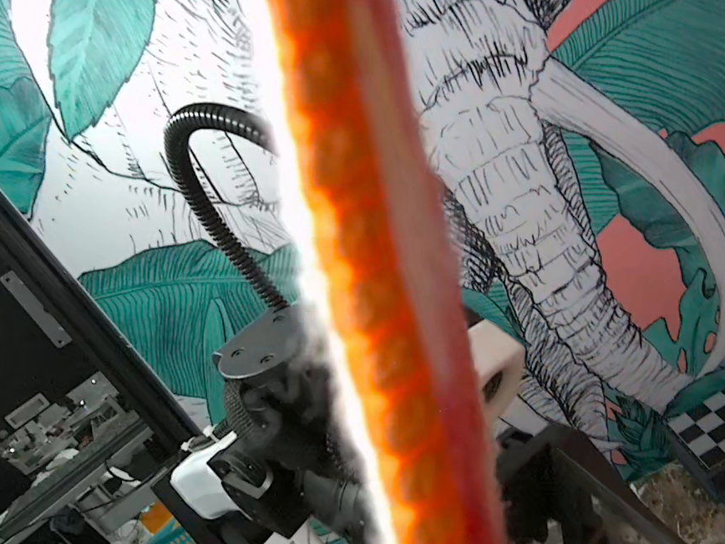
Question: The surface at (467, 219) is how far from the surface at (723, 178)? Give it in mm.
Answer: Around 320 mm

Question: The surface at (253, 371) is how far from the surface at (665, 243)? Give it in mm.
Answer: Around 588 mm

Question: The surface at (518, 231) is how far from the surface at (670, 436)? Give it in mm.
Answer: Around 335 mm

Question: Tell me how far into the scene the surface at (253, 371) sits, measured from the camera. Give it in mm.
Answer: Around 267 mm

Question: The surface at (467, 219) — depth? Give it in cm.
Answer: Around 68.1 cm

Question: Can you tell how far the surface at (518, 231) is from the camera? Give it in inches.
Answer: Around 26.6 in

